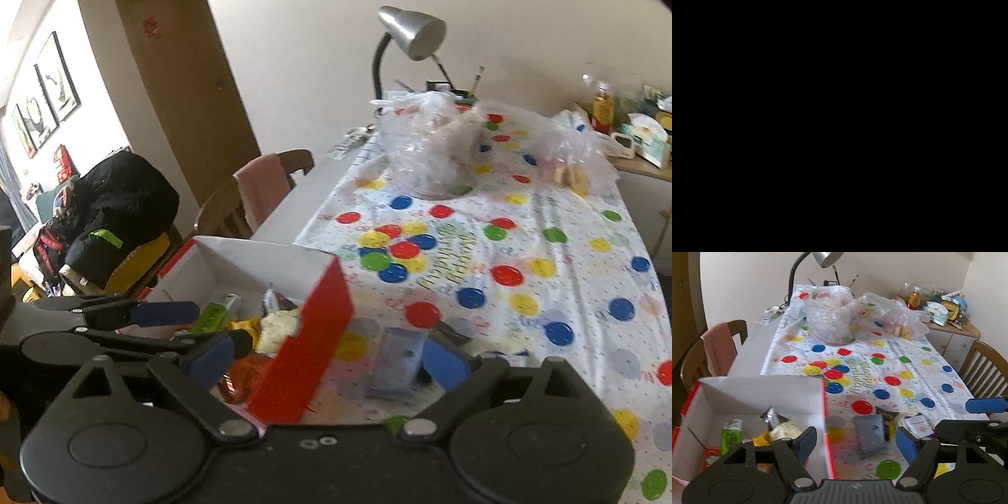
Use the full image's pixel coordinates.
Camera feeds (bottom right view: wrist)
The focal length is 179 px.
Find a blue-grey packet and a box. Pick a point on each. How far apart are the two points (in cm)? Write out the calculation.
Blue-grey packet: pixel (870, 434), depth ≈ 33.9 cm
Box: pixel (824, 409), depth ≈ 26.9 cm
Gap across the image ≈ 9.6 cm
Depth gap = 33.9 - 26.9 = 7.0 cm
Total distance = sqrt(gap across the image^2 + depth gap^2) = sqrt(9.6^2 + 7.0^2) = 11.9 cm
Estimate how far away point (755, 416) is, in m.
0.34
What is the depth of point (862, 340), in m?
0.65
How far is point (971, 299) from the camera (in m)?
1.01
